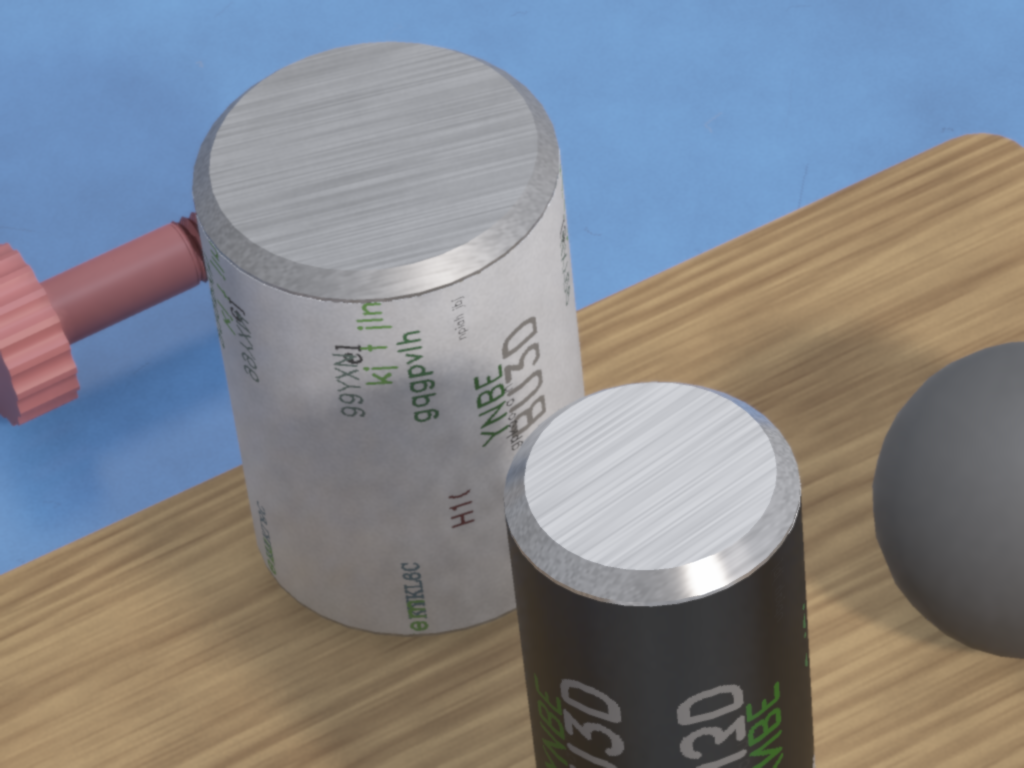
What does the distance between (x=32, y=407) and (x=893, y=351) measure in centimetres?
19.1

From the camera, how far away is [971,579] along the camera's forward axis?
2.938 feet

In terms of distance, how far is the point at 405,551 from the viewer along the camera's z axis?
0.926 m

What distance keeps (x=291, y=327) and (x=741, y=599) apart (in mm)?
136

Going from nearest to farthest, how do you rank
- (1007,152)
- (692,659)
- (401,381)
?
(692,659), (401,381), (1007,152)

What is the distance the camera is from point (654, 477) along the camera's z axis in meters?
0.796

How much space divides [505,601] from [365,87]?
0.116 m

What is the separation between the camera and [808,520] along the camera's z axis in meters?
0.965

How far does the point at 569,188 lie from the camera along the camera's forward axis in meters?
1.042

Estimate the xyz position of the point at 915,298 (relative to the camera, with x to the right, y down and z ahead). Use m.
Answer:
(0.091, -0.019, 1.008)

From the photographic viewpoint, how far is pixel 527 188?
2.902 ft

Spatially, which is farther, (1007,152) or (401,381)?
(1007,152)

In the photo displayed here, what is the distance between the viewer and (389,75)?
2.985 feet

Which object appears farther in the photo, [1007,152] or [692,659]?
[1007,152]

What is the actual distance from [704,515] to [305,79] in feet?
0.548

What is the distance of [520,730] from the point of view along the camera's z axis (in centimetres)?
93.2

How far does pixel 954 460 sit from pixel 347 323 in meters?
0.125

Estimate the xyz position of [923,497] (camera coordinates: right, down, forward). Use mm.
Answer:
(82, 23, 898)

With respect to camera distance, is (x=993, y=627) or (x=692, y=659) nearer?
(x=692, y=659)

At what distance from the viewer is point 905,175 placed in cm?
103.5

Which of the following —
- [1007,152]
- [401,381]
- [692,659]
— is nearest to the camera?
[692,659]

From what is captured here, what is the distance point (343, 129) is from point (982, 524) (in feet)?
0.493

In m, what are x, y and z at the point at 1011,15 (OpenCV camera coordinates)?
(0.119, -0.088, 1.070)
